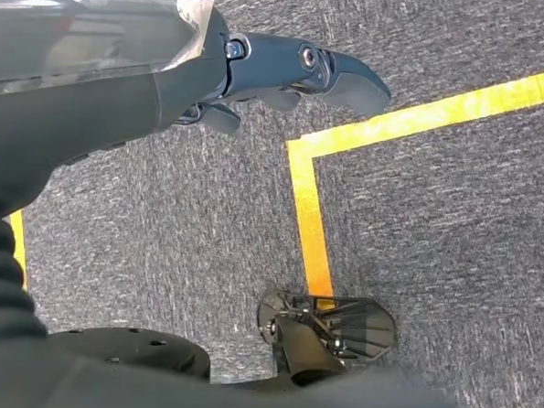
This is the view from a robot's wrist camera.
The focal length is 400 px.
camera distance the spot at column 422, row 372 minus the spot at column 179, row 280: -150 mm
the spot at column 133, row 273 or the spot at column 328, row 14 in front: the spot at column 328, row 14
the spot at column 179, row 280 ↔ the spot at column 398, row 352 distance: 352 mm
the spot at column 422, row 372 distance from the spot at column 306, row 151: 339 mm
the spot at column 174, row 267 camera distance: 654 mm
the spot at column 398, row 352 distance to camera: 512 mm
